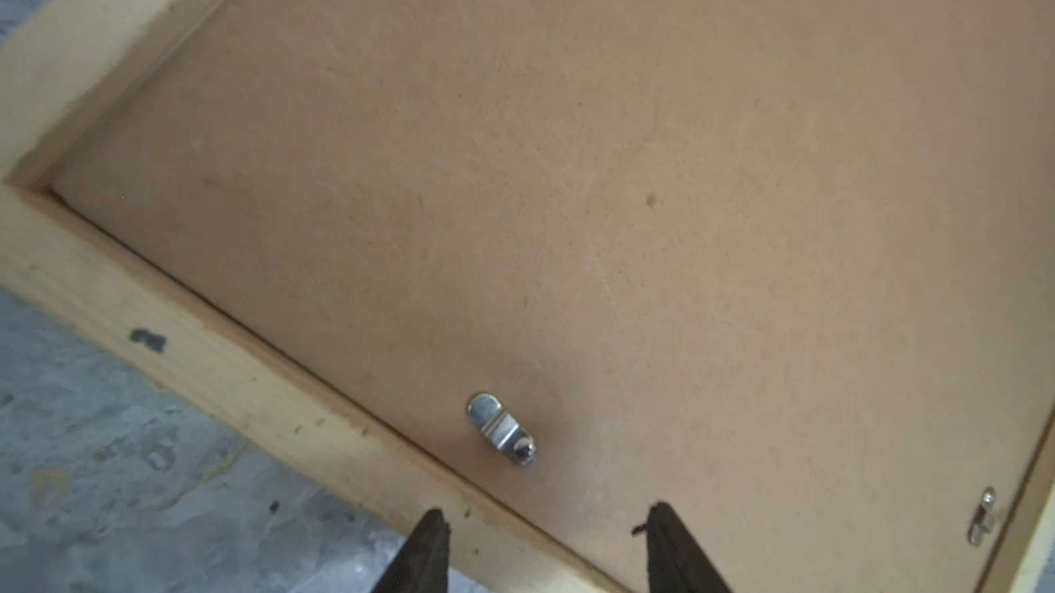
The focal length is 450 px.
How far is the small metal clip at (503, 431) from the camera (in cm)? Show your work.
True span ≈ 2.5 cm
Edge pixels: (472, 398), (532, 462)
Span in the image = √((532 - 472)² + (462 - 398)²) = 88 px
Distance = focal length × true span / span in the image = 450 × 2.5 / 88 = 12.8 cm
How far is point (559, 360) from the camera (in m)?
0.132
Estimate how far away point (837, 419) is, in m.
0.163
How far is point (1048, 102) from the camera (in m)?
0.200
